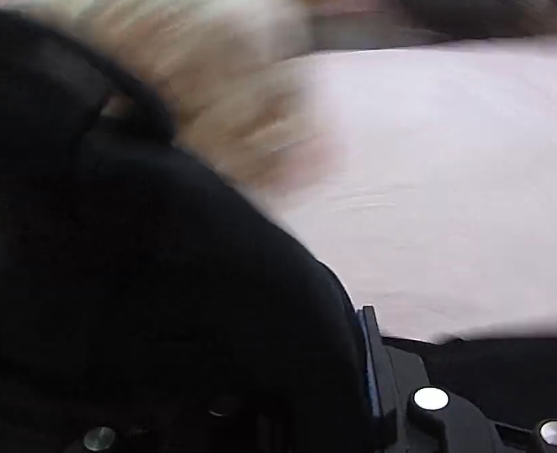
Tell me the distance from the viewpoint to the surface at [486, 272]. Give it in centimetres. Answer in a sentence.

The surface at [486, 272] has a depth from the camera of 37.9 centimetres.

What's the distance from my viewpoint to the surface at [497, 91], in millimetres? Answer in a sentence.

The surface at [497, 91] appears at a camera distance of 698 millimetres.

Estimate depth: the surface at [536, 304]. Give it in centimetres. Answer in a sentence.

The surface at [536, 304] is at a depth of 33.0 centimetres.

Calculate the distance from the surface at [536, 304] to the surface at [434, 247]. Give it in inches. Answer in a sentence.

Between the surface at [536, 304] and the surface at [434, 247], the distance is 5.2 inches.

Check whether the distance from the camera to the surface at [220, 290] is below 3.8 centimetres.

Nope

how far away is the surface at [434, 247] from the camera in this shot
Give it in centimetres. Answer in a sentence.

The camera is separated from the surface at [434, 247] by 42.5 centimetres.

